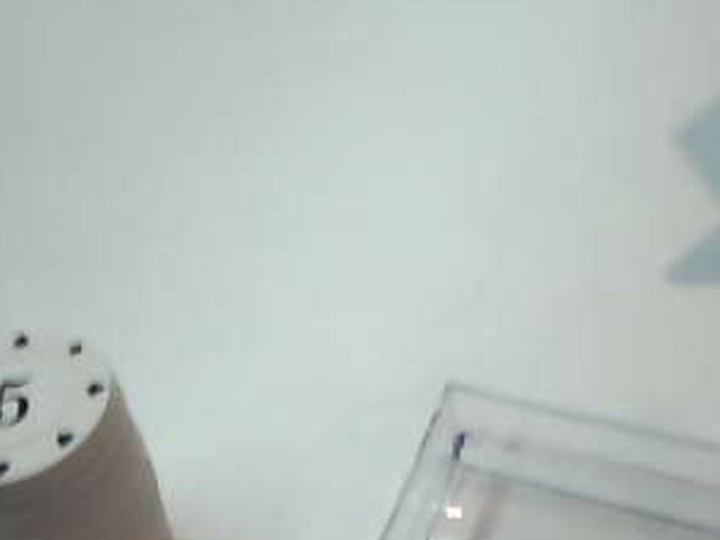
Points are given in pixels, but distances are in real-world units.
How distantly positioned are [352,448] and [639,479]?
2.60 inches

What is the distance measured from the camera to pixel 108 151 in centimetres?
35.3

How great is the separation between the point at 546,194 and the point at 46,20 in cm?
21.4

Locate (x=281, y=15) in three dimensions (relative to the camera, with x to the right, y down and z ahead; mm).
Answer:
(-29, -92, 401)

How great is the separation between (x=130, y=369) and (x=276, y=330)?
3.9 cm

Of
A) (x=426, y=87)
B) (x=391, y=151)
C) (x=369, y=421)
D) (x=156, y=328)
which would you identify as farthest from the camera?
(x=426, y=87)

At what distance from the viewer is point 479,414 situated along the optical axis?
0.259m

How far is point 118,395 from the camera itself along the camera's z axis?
209mm

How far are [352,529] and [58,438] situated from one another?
74 mm

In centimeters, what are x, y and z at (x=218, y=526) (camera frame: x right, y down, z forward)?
(-3.2, 5.9, 24.5)

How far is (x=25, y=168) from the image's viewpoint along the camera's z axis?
351mm

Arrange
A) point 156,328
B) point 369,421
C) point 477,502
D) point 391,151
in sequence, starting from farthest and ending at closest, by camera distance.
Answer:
point 391,151 → point 156,328 → point 369,421 → point 477,502

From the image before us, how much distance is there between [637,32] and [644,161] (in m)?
0.068

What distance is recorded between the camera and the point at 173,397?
0.899 ft

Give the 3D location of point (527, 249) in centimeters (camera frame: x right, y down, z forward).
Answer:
(4.6, -0.5, 29.8)

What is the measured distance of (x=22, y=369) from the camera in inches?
8.31

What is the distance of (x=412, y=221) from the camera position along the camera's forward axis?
0.313 metres

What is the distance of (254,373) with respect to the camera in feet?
0.909

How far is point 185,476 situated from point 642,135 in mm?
170

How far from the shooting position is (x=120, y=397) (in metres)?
0.211

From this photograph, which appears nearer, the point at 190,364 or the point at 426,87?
the point at 190,364

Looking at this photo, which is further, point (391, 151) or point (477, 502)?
point (391, 151)

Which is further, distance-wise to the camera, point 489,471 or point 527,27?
point 527,27
